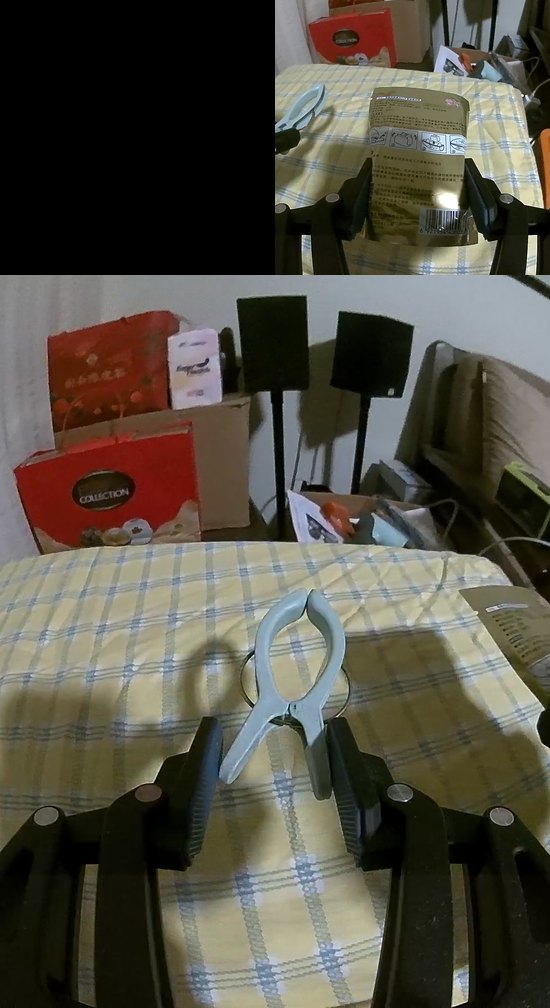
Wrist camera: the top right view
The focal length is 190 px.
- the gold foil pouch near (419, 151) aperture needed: 2.1 in
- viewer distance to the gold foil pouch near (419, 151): 4.5 in
